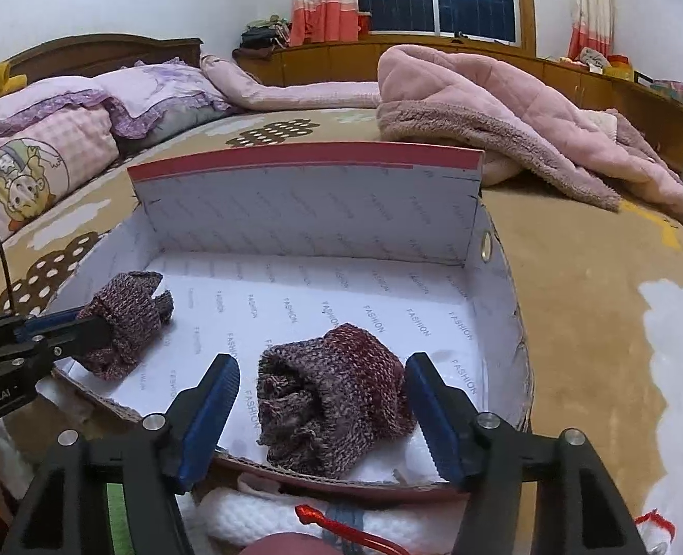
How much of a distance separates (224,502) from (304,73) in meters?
2.502

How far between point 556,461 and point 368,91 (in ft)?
3.686

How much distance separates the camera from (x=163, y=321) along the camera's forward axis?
19.3cm

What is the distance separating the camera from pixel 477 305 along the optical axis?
0.600 feet

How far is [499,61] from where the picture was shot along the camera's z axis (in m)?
0.386

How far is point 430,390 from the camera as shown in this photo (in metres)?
0.085

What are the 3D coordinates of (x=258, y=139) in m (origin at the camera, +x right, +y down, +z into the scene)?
(-0.184, -0.313, 0.651)

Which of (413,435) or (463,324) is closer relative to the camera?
(413,435)

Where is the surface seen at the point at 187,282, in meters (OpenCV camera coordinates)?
(-0.123, 0.004, 0.233)

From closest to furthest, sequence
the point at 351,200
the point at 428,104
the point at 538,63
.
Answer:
1. the point at 351,200
2. the point at 428,104
3. the point at 538,63

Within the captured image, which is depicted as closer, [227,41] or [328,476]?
[328,476]

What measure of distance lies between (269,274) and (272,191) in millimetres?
61

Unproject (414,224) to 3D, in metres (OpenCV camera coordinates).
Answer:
(0.049, -0.035, 0.207)

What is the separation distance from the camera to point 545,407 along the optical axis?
129mm

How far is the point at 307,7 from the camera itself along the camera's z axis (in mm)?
1795

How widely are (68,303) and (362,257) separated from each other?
22.9cm

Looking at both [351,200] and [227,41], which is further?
[227,41]

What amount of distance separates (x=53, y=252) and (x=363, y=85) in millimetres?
1156

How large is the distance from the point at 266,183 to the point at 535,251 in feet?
0.741

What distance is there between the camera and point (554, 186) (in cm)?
32.6

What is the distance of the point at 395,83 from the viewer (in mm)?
402

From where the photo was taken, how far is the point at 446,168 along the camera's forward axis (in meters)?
0.174

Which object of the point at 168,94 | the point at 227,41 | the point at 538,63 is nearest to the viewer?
the point at 168,94
